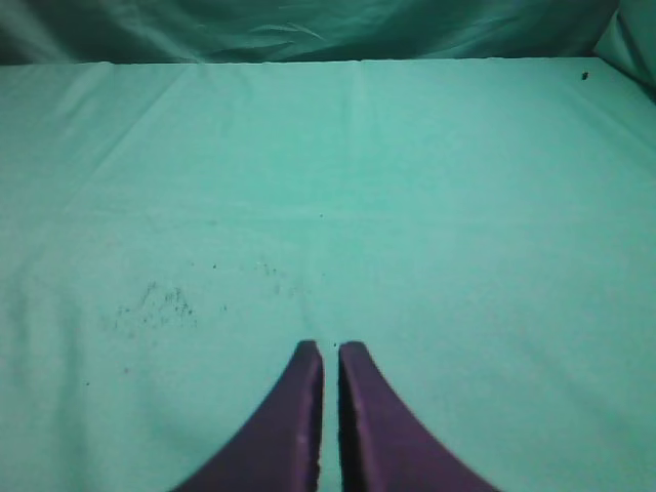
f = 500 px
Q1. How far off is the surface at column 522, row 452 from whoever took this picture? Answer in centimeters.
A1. 23.9 centimeters

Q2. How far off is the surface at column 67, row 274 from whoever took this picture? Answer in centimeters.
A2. 35.7 centimeters

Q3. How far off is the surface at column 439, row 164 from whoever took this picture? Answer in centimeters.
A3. 44.8 centimeters

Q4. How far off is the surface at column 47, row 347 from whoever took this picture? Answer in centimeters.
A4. 30.4 centimeters

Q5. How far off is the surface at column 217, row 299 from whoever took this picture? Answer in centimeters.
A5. 32.9 centimeters

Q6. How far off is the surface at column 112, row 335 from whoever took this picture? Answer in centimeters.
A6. 30.9 centimeters

